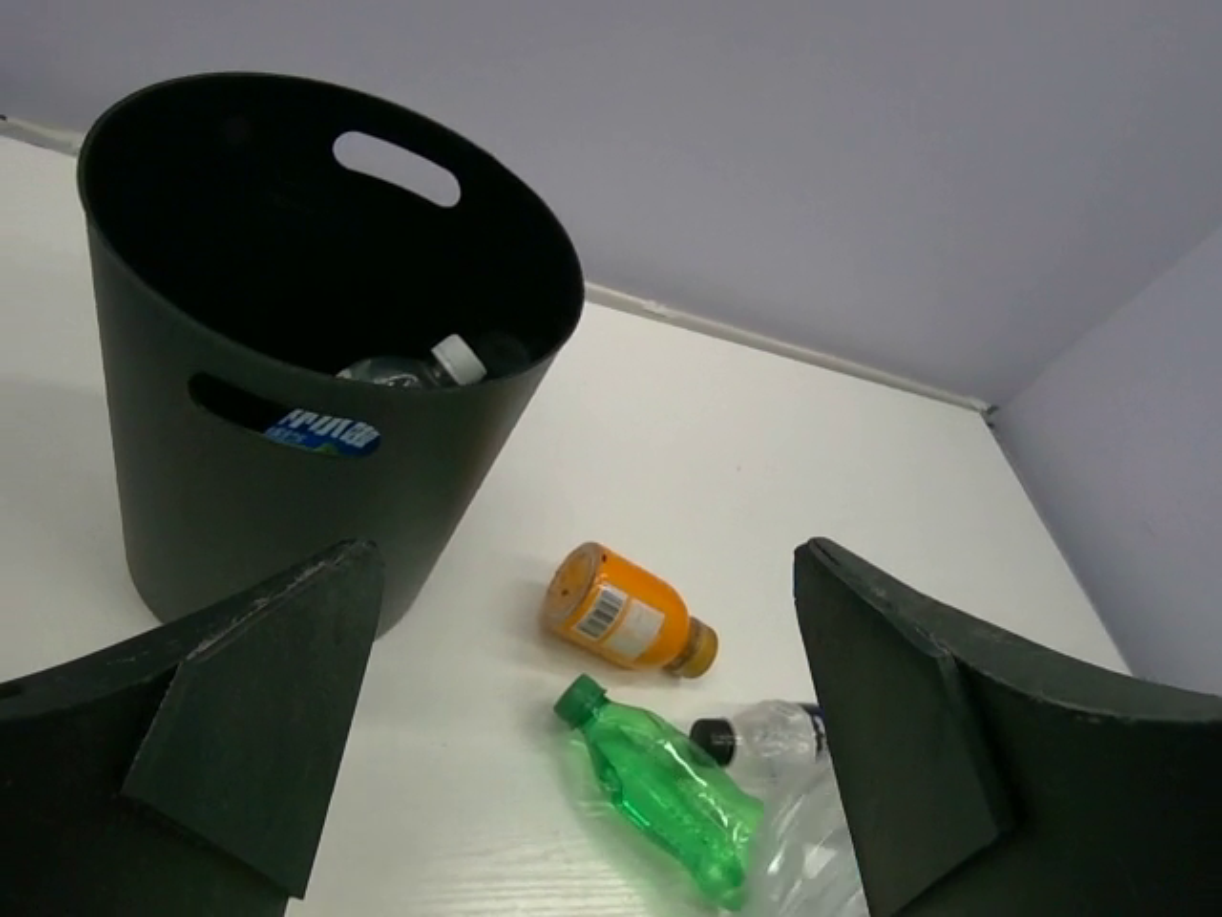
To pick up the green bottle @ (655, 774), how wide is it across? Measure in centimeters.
around 5.6 cm
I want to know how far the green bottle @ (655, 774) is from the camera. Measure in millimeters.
around 431 mm
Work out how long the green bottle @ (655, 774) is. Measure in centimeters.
around 14.0 cm
